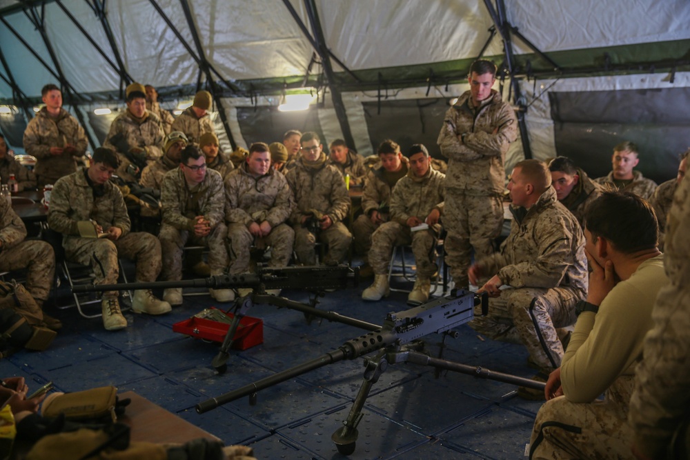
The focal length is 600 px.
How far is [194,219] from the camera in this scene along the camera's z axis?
6082 mm

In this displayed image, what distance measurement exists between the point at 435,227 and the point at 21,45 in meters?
11.6

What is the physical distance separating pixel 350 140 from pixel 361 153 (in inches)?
11.1

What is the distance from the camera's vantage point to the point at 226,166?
7.57 m

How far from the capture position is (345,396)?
3814mm

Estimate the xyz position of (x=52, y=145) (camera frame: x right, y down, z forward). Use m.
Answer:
(-4.07, -1.17, 8.34)

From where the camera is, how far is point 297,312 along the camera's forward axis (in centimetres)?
566

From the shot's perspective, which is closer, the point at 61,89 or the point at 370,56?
the point at 370,56

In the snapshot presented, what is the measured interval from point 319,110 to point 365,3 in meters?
2.20

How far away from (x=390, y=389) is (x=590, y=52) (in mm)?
4969

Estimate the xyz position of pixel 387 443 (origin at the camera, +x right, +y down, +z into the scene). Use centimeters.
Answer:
(23, 115, 322)

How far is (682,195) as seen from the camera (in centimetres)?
137

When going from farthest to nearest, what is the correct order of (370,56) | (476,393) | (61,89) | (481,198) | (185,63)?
(61,89) > (185,63) > (370,56) > (481,198) > (476,393)

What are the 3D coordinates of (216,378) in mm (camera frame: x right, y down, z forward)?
(-879, 1018, 4102)

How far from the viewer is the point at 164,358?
446cm

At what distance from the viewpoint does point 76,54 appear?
12312 mm

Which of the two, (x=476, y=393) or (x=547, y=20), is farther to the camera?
(x=547, y=20)

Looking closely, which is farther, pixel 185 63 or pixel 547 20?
pixel 185 63

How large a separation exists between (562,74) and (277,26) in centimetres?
444

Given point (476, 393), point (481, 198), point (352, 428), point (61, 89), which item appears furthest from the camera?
point (61, 89)

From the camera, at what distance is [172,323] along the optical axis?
5.33 metres

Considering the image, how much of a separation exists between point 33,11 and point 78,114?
2.26 m

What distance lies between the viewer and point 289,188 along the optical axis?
6.70 m
